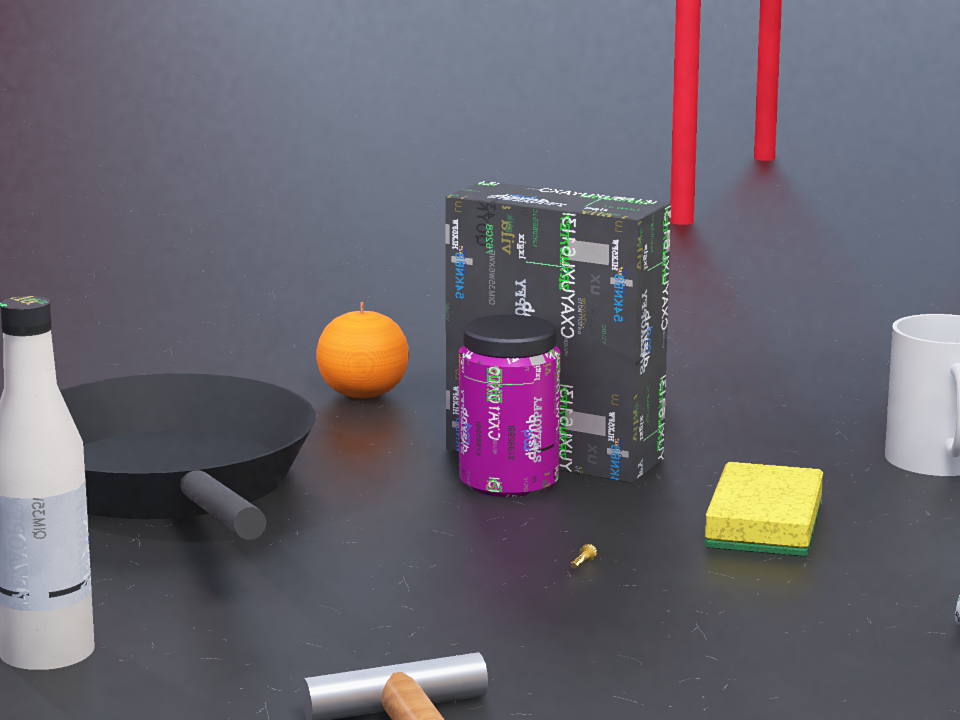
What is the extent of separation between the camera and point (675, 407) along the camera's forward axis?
185.6 centimetres

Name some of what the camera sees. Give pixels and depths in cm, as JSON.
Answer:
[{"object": "box", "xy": [589, 304], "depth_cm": 165.5}, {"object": "bolt", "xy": [585, 555], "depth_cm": 152.0}]

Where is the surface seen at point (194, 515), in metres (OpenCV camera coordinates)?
(-0.212, 0.116, 1.611)

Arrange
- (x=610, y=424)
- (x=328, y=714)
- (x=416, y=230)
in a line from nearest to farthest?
(x=328, y=714), (x=610, y=424), (x=416, y=230)

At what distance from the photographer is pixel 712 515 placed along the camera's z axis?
5.069 feet

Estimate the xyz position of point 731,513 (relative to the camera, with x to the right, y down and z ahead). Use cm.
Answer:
(17.9, 11.0, 154.5)

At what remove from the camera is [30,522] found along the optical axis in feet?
4.363

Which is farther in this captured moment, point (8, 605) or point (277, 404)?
point (277, 404)

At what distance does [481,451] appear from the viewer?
1.639 meters

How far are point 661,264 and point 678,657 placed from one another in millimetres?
393

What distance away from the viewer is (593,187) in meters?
2.672

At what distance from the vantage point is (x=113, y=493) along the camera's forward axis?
1587 mm

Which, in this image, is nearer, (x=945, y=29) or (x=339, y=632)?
(x=339, y=632)

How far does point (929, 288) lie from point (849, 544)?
0.723m

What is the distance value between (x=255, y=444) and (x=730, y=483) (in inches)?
15.62

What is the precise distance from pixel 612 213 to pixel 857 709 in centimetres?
47.6

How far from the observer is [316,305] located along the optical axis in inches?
85.06

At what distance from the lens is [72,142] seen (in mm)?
2930
